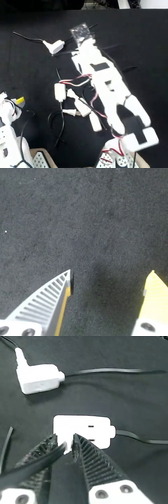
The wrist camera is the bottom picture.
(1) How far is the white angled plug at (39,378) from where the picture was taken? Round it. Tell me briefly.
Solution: It's roughly 19 cm from the lens.
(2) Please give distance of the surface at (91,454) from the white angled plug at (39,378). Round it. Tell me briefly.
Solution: Looks like 13 cm.
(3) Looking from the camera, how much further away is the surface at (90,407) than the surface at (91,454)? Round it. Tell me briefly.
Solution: The gap is 12 cm.
